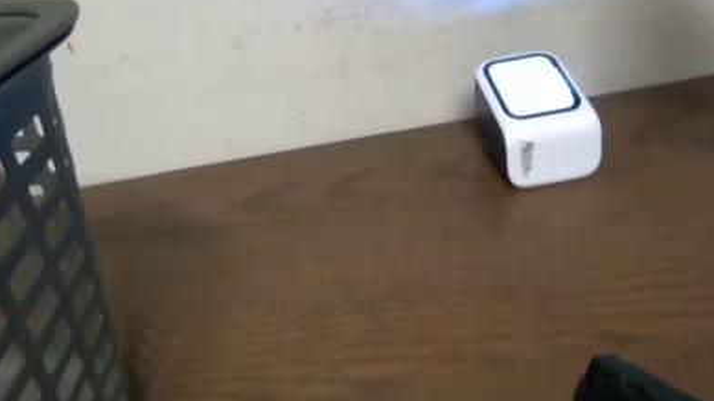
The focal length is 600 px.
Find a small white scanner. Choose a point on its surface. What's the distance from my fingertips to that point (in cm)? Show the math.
Where the fingertips would meet: at (274, 387), depth ≈ 9.5 cm
Small white scanner: at (536, 113), depth ≈ 54.4 cm
Forward = object depth - fingertip depth = 54.4 - 9.5 = 44.9 cm
Right of the fingertips ≈ 23.5 cm
Down from the fingertips ≈ -9.1 cm
Distance = √(forward² + right² + down²) = √(44.9² + 23.5² + (-9.1)²) = 51.5 cm
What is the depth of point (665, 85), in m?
0.676
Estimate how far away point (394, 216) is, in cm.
56.0
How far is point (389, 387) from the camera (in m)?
0.398
